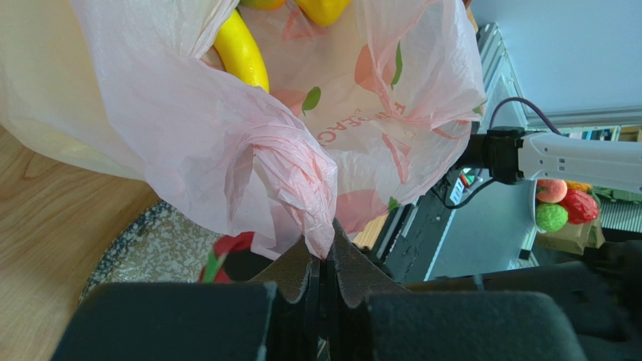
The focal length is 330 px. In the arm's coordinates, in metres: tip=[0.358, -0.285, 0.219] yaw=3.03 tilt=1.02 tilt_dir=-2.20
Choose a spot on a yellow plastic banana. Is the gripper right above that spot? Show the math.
Yellow plastic banana: at (241, 56)
Going straight down, the gripper lands at: (189, 195)
Error right in the picture: about 0.036 m
Error up in the picture: about 0.130 m
Picture right, in the arm's axes = (cos(yaw), sin(yaw)) = (cos(3.03), sin(3.03)) = (-0.994, 0.111)
Picture up, in the arm's axes = (-sin(yaw), cos(yaw)) = (-0.111, -0.994)
Move = error right * picture right + error up * picture up = 0.036 * (-0.994, 0.111) + 0.130 * (-0.111, -0.994) = (-0.050, -0.125) m
New position = tip + move = (0.358, -0.285) + (-0.050, -0.125) = (0.308, -0.410) m
Length of the move = sqrt((-0.050)^2 + (-0.125)^2) = 0.135 m
Lined up (within 0.02 m)? 0.135 >= 0.02, so no
